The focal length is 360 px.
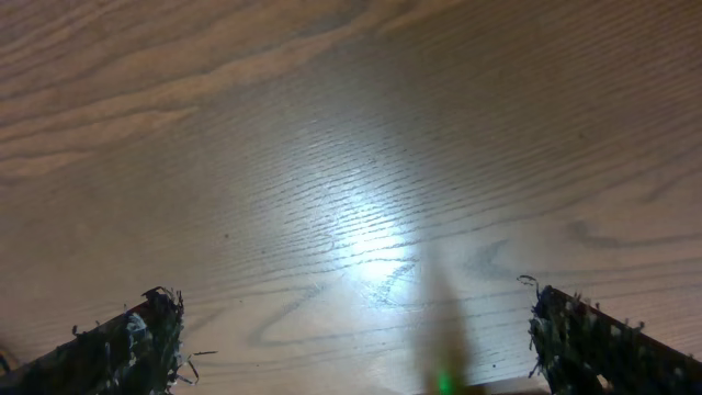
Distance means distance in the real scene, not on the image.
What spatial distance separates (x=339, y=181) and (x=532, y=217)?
0.503ft

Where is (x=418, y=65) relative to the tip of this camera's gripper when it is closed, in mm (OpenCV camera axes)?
(47, -122, 142)

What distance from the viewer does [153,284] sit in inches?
13.42

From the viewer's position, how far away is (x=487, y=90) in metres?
0.240

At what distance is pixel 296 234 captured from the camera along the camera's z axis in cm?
30.2

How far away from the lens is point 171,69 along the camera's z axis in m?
0.252

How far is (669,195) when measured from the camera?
260 mm

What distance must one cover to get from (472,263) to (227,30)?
0.847 feet

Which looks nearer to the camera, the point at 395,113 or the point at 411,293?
the point at 395,113

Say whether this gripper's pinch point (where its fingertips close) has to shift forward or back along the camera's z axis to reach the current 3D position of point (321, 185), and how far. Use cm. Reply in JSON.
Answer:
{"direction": "forward", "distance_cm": 18.6}

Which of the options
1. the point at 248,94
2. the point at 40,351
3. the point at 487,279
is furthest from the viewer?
the point at 40,351

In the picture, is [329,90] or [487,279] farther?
[487,279]

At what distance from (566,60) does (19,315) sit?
556 mm

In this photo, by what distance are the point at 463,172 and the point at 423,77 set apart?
0.077 m

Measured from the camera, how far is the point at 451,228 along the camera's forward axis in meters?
0.287

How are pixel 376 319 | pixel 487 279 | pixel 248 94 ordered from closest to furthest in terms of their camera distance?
pixel 248 94 → pixel 487 279 → pixel 376 319

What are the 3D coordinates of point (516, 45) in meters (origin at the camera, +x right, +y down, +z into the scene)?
(0.108, -0.097, 0.227)

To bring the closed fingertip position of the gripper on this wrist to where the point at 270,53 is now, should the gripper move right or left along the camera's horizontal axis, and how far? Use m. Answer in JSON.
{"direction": "left", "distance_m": 0.053}

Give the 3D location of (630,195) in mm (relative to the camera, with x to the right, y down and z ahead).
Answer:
(210, 0, 262)

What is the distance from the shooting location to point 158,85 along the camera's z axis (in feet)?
0.846

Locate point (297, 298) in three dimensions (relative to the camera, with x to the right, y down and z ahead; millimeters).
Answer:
(-47, 96, 332)

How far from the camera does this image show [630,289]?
296 millimetres

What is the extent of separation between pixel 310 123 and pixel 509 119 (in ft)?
0.460

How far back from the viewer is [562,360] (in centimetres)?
8.3

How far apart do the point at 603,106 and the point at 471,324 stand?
0.208 m

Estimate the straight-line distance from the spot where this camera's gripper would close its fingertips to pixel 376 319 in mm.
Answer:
255

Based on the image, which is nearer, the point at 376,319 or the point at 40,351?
the point at 376,319
